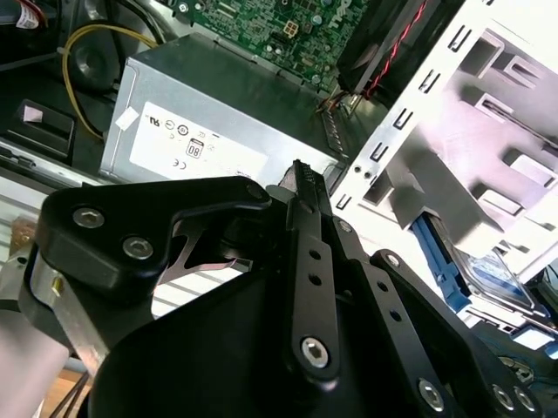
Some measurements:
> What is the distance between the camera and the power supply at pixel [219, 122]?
20.3 centimeters.
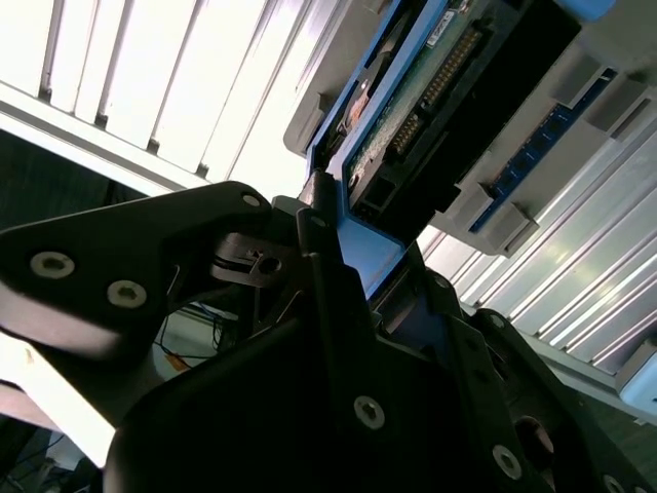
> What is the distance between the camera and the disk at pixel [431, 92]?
11.7 centimeters.
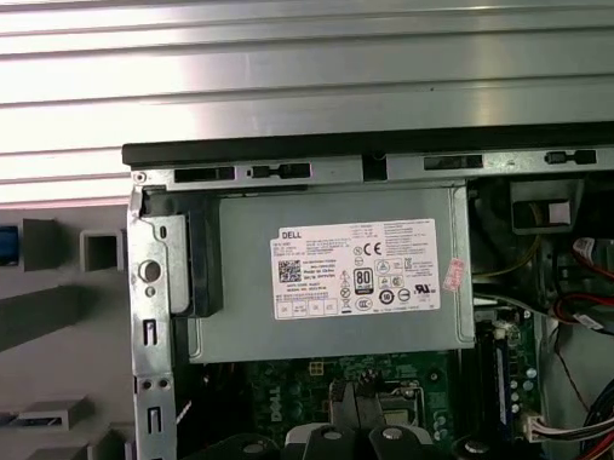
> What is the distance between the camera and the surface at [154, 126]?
38.3 centimeters.
